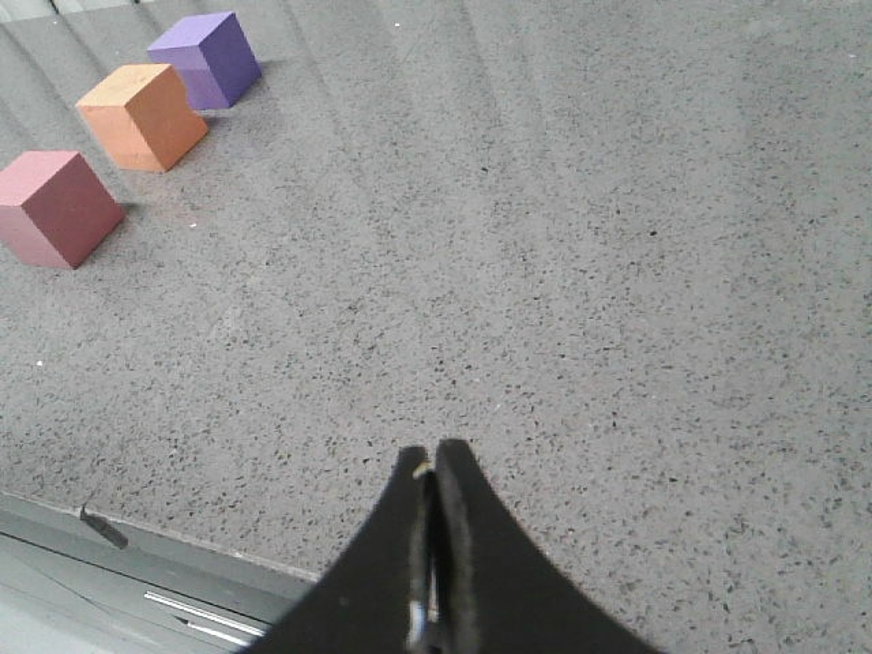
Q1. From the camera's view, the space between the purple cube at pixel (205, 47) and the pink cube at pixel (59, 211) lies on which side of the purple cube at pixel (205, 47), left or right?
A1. left

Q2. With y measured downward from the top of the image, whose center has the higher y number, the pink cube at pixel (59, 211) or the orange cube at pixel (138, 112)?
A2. the pink cube

